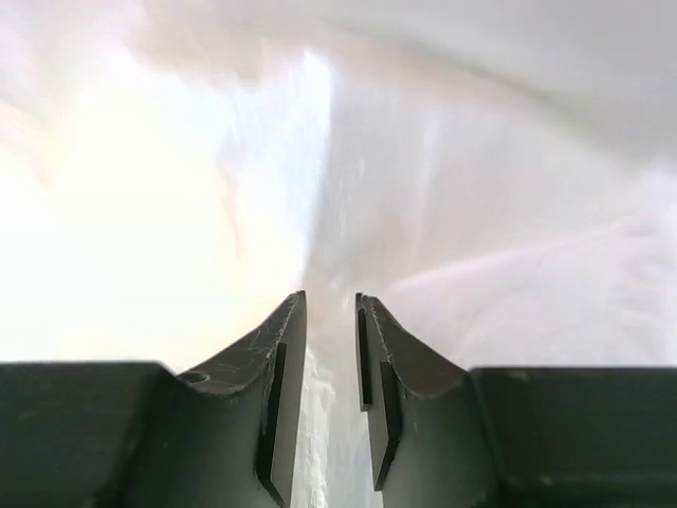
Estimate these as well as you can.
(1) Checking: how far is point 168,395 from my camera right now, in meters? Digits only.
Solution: 0.040
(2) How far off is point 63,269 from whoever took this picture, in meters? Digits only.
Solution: 0.283
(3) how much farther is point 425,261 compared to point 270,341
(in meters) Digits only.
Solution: 0.148
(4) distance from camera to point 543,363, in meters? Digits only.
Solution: 0.265
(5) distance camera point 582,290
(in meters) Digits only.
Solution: 0.240
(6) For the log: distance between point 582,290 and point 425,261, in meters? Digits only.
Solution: 0.093
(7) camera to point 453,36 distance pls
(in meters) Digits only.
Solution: 0.190
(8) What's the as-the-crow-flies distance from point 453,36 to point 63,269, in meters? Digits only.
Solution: 0.283
